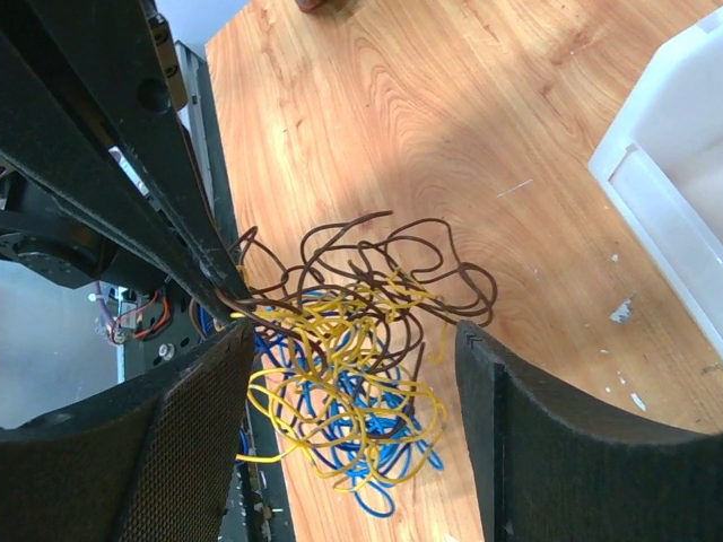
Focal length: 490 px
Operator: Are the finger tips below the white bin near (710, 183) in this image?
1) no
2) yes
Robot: 2
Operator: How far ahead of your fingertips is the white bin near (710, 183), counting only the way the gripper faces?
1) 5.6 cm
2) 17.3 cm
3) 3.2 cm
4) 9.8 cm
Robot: 4
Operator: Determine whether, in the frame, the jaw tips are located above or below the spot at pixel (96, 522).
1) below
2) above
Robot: 2
